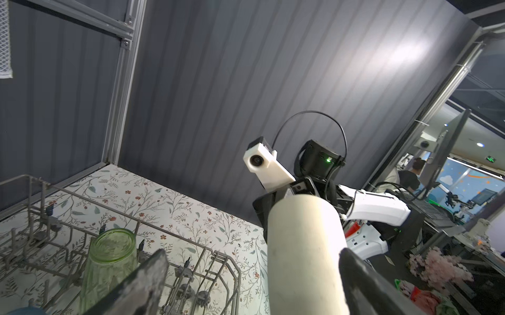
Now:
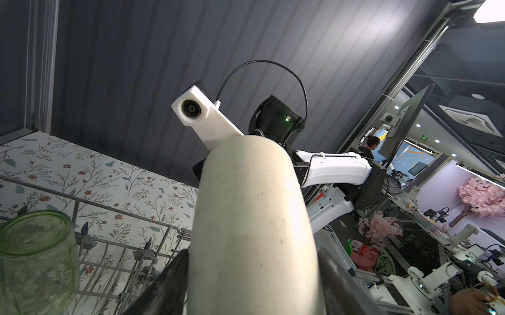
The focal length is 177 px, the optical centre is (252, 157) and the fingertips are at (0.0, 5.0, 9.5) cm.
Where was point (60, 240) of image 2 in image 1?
[128, 253]
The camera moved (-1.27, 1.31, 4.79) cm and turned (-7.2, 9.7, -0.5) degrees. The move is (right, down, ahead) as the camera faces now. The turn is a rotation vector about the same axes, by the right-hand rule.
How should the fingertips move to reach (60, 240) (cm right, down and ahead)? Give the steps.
In image 1: (128, 253)
Lens distortion: small
Without the rotation = (128, 253) rotated by (7.2, -9.7, 0.5) degrees = (86, 236)
Shift in x = 86 - 60 = 26 px
Pixels from centre = 86 - 252 = -166 px
Depth = (focal length * move right - pixels from centre * move ahead) / shift = (177 * (-1.27) - (-166) * 4.79) / 26 = (-224.79 - (-795.14)) / 26 = 570.35 / 26 = 21.9 cm
Right of the camera ≈ -23.8 cm
Down from the camera ≈ 9.7 cm
Offset = (right, down, depth) - fingertips = (-23.8, 9.7, 21.9) - (0.0, 5.0, 9.5) = (-23.8, 4.7, 12.4) cm
Is that point where the fingertips would close? no
